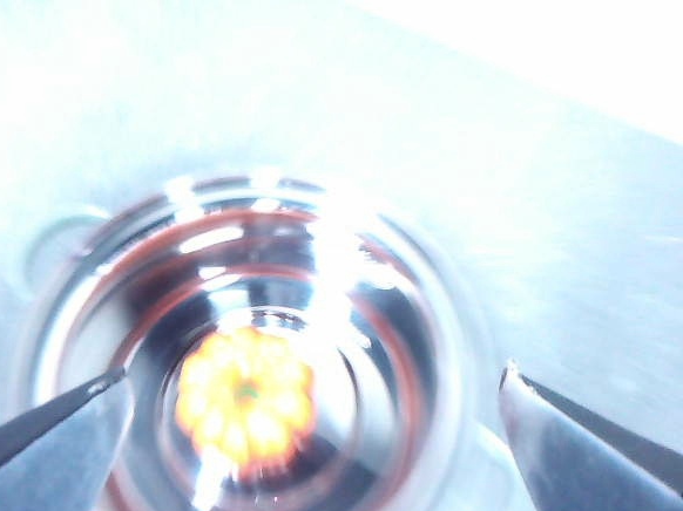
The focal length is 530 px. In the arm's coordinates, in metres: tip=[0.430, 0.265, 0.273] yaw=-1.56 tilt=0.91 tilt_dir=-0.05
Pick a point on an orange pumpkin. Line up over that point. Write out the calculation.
Orange pumpkin: pixel (243, 407)
Where the gripper would land: (286, 500)
Error right in the image ≈ -0.027 m
Error up in the image ≈ 0.037 m
Image right, in the arm's axes = (cos(yaw), sin(yaw)) = (cos(-1.56), sin(-1.56)) = (0.011, -1.000)
Image up, in the arm's axes = (-sin(yaw), cos(yaw)) = (1.000, 0.011)
Move = error right · image right + error up · image up = -0.027 · (0.011, -1.000) + 0.037 · (1.000, 0.011) = (0.037, 0.027) m
New position = tip + move = (0.430, 0.265) + (0.037, 0.027) = (0.467, 0.292) m
Distance to move = √(0.037² + 0.027²) = 0.046 m
Lined up already (within 0.02 m)? 0.046 ≥ 0.02, so no
